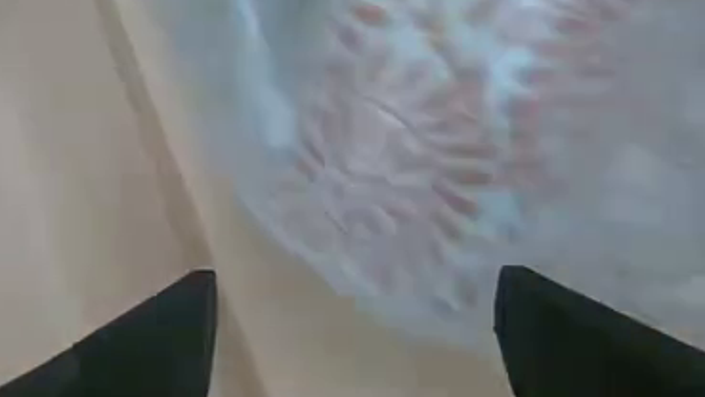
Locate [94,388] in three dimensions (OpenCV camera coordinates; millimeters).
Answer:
(-26, 19, 61)

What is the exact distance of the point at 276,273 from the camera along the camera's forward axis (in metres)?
0.188

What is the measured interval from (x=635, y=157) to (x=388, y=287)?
0.087m

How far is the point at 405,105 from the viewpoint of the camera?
193mm

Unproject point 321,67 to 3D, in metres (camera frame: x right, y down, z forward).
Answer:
(-0.010, -0.041, 0.194)

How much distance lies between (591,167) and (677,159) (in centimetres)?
2.7

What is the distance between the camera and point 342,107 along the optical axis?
7.59 inches

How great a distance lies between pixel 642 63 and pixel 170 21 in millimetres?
149

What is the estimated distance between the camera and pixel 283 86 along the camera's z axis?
0.193 m

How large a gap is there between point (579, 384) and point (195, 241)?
130 mm

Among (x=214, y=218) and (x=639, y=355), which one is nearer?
(x=639, y=355)

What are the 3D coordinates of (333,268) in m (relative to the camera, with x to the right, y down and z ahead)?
(-0.006, 0.021, 0.190)

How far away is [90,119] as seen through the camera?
7.32 inches

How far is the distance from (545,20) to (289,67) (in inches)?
3.20

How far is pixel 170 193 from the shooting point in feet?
0.613

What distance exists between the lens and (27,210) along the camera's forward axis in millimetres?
181

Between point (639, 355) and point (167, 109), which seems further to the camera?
point (167, 109)

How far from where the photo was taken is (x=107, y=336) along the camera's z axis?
7.4 cm

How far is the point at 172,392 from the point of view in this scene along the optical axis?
78 mm

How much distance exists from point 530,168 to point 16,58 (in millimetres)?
165

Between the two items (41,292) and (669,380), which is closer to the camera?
(669,380)
